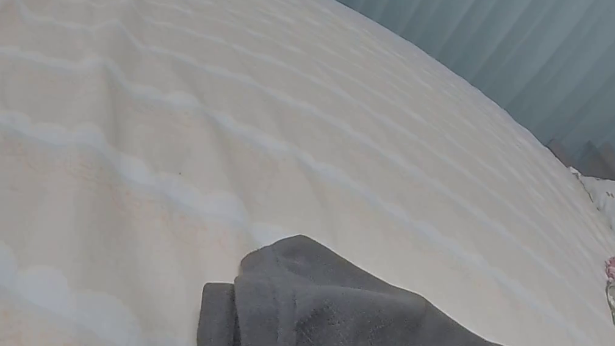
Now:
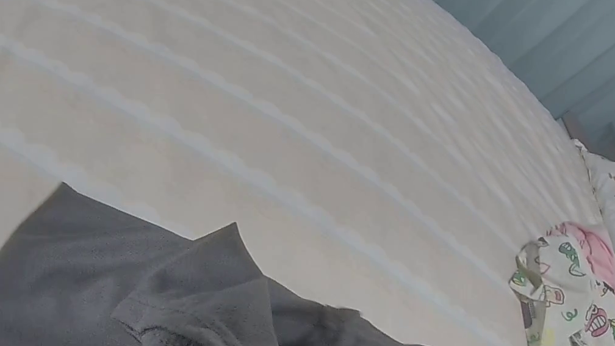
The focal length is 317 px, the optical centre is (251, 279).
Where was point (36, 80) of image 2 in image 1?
[372, 214]
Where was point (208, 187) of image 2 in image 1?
[528, 319]
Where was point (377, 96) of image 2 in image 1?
[517, 195]
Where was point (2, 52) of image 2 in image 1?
[296, 163]
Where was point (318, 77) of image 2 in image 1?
[495, 188]
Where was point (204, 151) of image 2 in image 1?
[510, 285]
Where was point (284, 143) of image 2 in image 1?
[526, 263]
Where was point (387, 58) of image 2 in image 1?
[493, 151]
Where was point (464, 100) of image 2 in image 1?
[531, 173]
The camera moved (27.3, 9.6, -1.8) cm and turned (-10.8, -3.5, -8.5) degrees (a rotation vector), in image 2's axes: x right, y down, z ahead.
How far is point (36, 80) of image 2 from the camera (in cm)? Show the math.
In image 1: (372, 214)
Lens distortion: too large to triangulate
Depth ≈ 20.1 cm
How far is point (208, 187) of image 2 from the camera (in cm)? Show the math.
In image 1: (528, 319)
Lens distortion: too large to triangulate
Depth ≈ 22.3 cm
